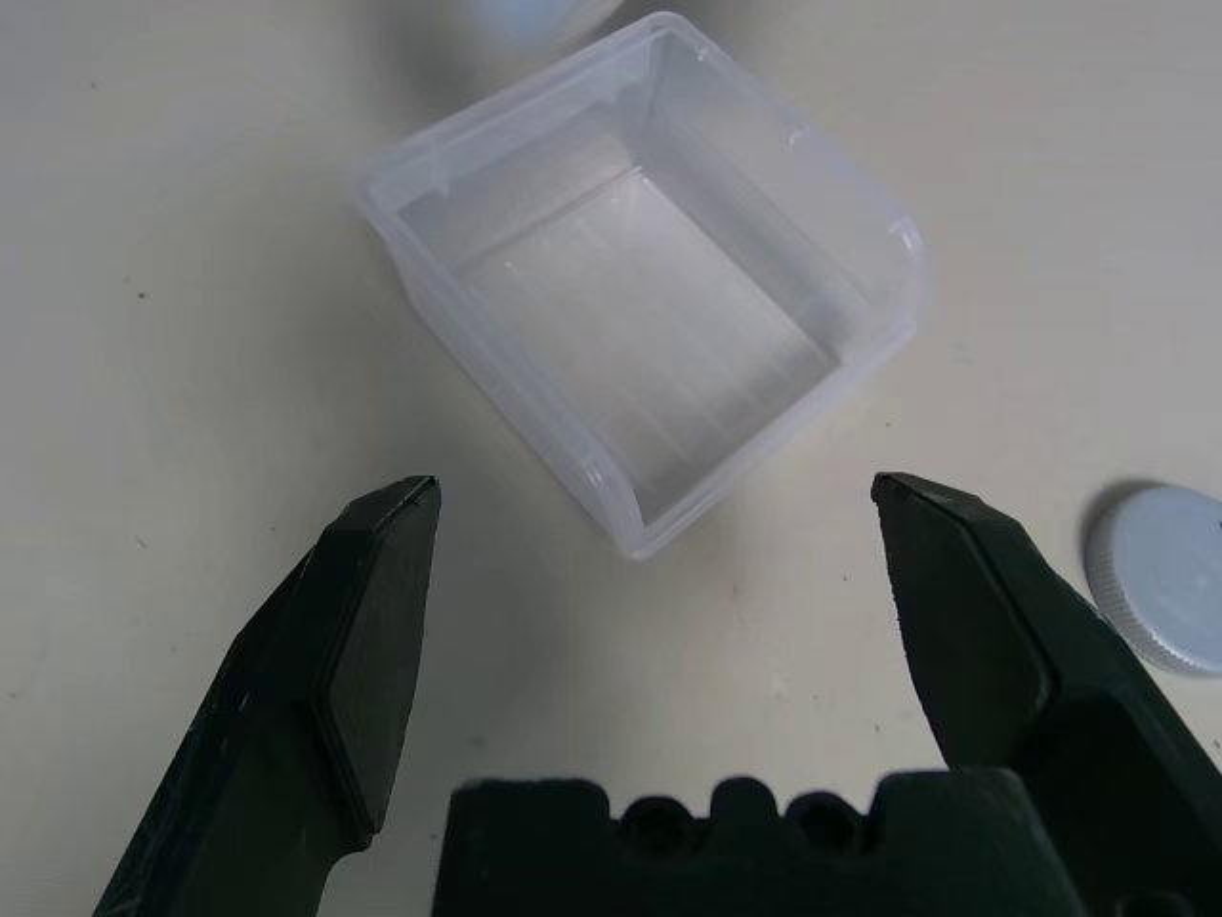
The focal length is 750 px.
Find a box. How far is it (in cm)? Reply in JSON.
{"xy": [638, 268], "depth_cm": 21.2}
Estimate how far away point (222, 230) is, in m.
0.207
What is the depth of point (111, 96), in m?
0.223
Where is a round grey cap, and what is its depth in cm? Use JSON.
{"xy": [1163, 572], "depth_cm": 18.8}
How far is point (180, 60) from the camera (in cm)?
23.1
